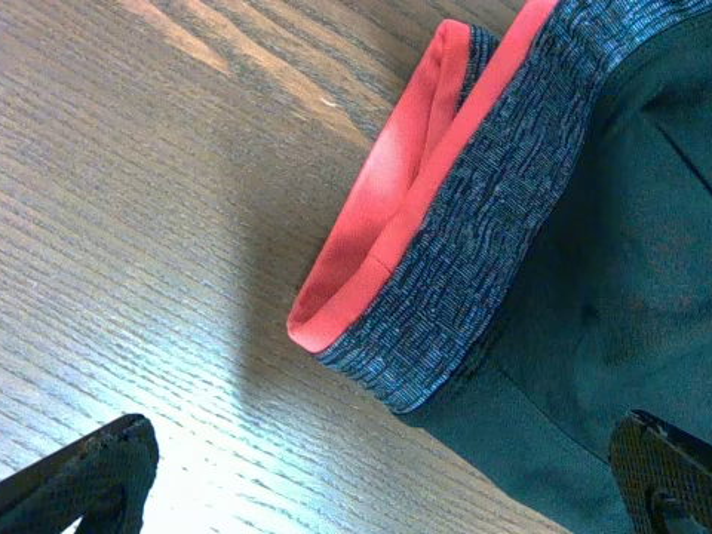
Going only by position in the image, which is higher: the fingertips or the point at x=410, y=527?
The fingertips are higher in the image.

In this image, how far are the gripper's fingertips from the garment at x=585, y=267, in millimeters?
approx 111 mm

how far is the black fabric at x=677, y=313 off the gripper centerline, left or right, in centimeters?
From here, 10.6 cm to the right.

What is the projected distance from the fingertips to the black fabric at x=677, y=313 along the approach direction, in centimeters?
About 7.9 cm along the axis.

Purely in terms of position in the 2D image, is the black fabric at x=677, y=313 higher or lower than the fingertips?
In the 2D image, the black fabric at x=677, y=313 appears higher than the fingertips.

